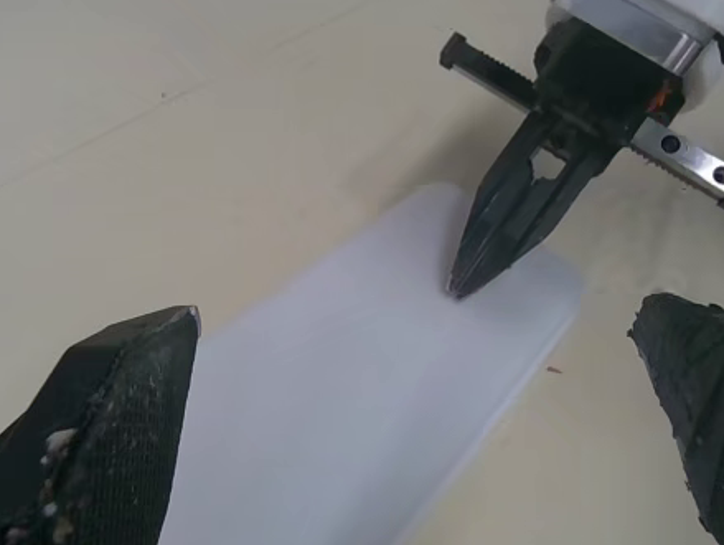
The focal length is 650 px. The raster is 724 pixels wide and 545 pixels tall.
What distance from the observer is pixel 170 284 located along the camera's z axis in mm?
245

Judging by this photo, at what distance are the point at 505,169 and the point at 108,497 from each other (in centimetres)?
20.8

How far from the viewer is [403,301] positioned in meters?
0.27

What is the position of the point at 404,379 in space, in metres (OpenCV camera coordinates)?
(0.016, 0.040, 0.242)

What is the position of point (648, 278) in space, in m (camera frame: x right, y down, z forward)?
(0.140, 0.003, 0.314)

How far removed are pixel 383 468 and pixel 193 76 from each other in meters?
0.23

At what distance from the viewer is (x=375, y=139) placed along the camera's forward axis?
336mm

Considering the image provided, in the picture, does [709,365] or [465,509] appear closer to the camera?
[709,365]

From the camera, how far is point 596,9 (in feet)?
0.66

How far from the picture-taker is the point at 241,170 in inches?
11.74

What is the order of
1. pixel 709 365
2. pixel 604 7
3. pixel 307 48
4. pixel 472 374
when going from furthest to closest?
pixel 307 48 > pixel 472 374 > pixel 604 7 > pixel 709 365

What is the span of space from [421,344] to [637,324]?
0.500 ft

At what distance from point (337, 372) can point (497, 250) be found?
77 mm

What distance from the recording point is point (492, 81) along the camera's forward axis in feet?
0.88

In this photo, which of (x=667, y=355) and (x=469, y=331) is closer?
(x=667, y=355)

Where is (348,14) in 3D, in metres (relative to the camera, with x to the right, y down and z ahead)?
(-0.009, -0.170, 0.426)

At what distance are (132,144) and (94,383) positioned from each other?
0.815ft

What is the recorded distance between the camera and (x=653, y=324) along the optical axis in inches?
3.84

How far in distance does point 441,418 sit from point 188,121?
0.19 meters

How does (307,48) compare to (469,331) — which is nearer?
(469,331)

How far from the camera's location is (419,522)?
0.21 metres

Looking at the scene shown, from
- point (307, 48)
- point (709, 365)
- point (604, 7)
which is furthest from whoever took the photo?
point (307, 48)

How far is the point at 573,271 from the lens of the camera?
0.30 meters
